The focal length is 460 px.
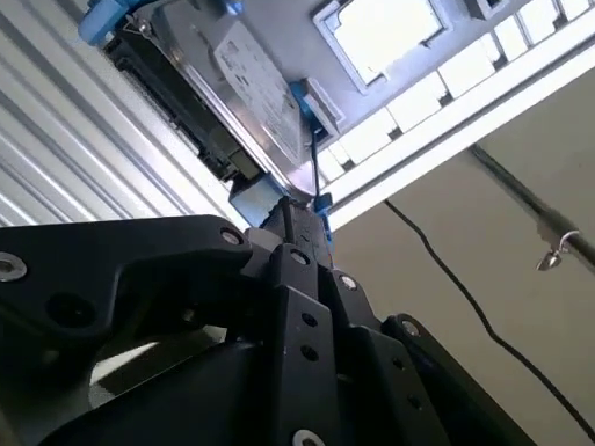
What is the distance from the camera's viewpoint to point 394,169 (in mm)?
345

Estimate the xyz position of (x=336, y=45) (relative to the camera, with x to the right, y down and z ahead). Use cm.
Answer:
(2.4, -10.8, 28.6)

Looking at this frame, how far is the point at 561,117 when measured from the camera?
1.165 metres

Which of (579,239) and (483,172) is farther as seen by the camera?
(483,172)

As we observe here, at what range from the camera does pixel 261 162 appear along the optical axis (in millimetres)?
171

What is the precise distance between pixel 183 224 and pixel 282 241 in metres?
0.038

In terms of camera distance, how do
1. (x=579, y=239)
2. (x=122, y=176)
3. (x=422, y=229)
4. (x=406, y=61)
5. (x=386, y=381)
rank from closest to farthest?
(x=386, y=381), (x=406, y=61), (x=122, y=176), (x=579, y=239), (x=422, y=229)

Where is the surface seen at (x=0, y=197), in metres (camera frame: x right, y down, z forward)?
(-0.228, -0.020, 0.343)

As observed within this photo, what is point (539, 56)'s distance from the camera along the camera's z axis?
0.998 feet

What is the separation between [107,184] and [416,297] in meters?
1.299

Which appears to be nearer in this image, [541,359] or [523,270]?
[523,270]

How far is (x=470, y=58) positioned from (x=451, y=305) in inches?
52.62

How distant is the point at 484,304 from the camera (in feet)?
4.985

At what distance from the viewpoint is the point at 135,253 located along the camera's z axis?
0.289 ft

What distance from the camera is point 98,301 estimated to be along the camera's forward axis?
0.073 m

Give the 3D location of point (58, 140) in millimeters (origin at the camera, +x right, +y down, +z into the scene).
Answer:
(-171, -59, 323)

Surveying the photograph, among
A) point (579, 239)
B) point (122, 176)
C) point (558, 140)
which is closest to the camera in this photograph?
point (122, 176)

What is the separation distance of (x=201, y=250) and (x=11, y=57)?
28.0cm

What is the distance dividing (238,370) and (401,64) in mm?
256

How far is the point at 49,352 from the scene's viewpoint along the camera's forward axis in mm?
64

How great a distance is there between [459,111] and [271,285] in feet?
0.866

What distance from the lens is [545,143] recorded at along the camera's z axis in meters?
1.198

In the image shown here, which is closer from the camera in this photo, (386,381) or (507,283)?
(386,381)
